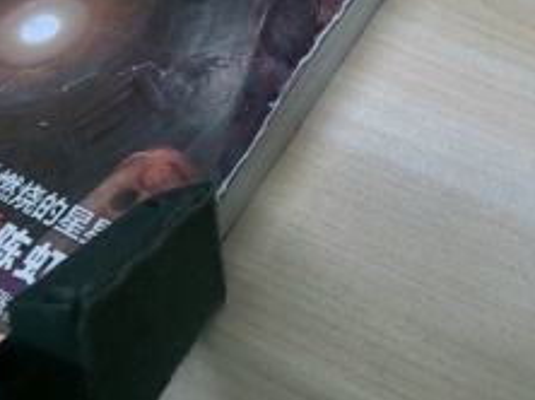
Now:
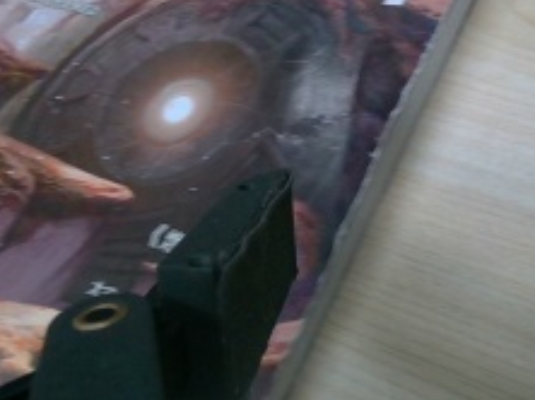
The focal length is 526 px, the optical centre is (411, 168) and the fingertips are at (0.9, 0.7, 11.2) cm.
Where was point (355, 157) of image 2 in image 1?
[250, 106]
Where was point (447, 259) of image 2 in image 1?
[344, 233]
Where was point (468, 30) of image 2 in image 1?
out of view
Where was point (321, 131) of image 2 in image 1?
[214, 72]
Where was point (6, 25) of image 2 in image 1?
out of view
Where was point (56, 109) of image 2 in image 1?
out of view
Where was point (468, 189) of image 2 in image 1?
[380, 158]
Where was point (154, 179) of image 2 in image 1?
out of view
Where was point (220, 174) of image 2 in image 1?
[81, 109]
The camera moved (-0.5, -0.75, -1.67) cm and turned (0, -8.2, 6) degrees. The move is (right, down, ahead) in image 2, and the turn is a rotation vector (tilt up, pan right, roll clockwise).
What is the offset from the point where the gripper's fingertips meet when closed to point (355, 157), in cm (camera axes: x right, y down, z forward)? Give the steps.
Match in image 1: (250, 106)
Lens distortion: small
Corrected for the turn = (250, 106) rotated by (0, 8.2, -6) degrees = (324, 121)
Disparity in y = 121 - 157 = -36 px
Pixels from centre = 121 - 168 = -47 px
Depth = (focal length * move down - pixels from centre * move ahead) / disparity = (526 * (-0.75) - (-47) * (-1.67)) / (-36) = (-394.5 - 78.49) / (-36) = -472.99 / (-36) = 13.1 cm
Right of the camera = (x - centre x) * depth / focal length = (355 - 411) * 13.1 / 526 = -1.4 cm
Down from the camera = (y - centre y) * depth / focal length = (157 - 168) * 13.1 / 526 = -0.3 cm
Offset = (right, down, depth) - fingertips = (-1.4, -0.3, 13.1) - (0.9, 0.7, 11.2) = (-2.3, -1.0, 1.9) cm
Would the fingertips close on that exact spot? no
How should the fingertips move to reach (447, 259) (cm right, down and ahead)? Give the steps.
Match in image 1: (344, 233)
Lens distortion: small
Corrected for the turn = (344, 233) rotated by (0, 8.2, -6) degrees = (427, 235)
Disparity in y = 235 - 259 = -24 px
Pixels from centre = 235 - 168 = 67 px
Depth = (focal length * move down - pixels from centre * move ahead) / disparity = (526 * (-0.75) - 67 * (-1.67)) / (-24) = (-394.5 - (-111.89)) / (-24) = -282.61 / (-24) = 11.8 cm
Right of the camera = (x - centre x) * depth / focal length = (447 - 411) * 11.8 / 526 = 0.8 cm
Down from the camera = (y - centre y) * depth / focal length = (259 - 168) * 11.8 / 526 = 2.0 cm
Offset = (right, down, depth) - fingertips = (0.8, 2.0, 11.8) - (0.9, 0.7, 11.2) = (-0.1, 1.3, 0.6) cm
Would the fingertips close on that exact spot? maybe
